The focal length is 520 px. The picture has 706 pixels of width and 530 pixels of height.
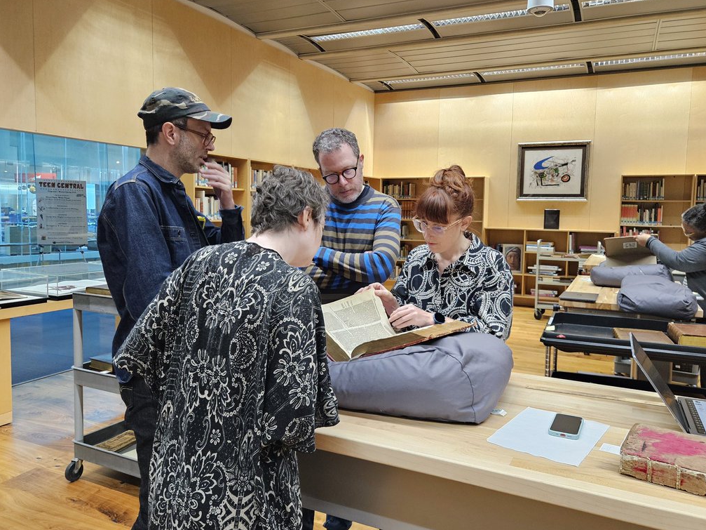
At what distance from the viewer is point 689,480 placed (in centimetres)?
99

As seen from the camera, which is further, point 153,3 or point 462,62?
point 462,62

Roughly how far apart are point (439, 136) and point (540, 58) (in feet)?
7.52

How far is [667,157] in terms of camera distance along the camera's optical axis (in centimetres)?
765

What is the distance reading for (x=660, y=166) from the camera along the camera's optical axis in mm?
7704

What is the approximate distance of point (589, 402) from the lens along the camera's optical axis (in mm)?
1471

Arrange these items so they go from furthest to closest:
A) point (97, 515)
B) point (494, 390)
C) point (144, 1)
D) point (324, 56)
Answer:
1. point (324, 56)
2. point (144, 1)
3. point (97, 515)
4. point (494, 390)

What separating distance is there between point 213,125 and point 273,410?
1.05 metres

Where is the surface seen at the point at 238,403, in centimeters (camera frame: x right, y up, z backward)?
(-24, -29, -110)

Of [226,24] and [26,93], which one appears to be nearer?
[26,93]

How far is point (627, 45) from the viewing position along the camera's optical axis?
21.5 ft

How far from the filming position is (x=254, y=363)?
1.09 metres

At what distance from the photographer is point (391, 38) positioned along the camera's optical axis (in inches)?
255

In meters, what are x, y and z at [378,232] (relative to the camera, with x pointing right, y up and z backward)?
(0.10, 0.12, -1.97)

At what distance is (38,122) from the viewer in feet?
13.5

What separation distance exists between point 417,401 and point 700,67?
8.45 metres

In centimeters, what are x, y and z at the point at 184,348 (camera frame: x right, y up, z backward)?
(-36, -18, -114)

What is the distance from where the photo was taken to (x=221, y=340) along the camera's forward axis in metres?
1.09

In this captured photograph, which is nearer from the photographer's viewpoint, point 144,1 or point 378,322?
point 378,322

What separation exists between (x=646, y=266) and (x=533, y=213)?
4.42m

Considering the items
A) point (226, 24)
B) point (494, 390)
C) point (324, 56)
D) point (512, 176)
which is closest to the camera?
point (494, 390)

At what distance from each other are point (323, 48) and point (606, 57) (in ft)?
12.7

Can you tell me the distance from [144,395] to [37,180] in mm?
3611
